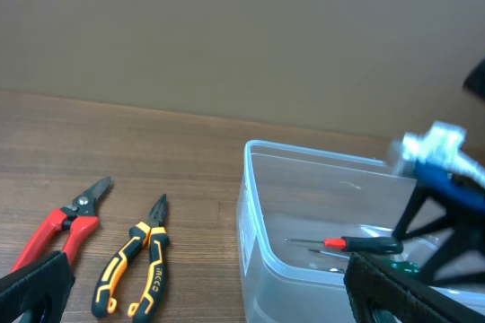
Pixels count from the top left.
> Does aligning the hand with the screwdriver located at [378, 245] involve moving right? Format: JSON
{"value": true}
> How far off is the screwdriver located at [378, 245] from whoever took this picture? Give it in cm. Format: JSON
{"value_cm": 35.2}
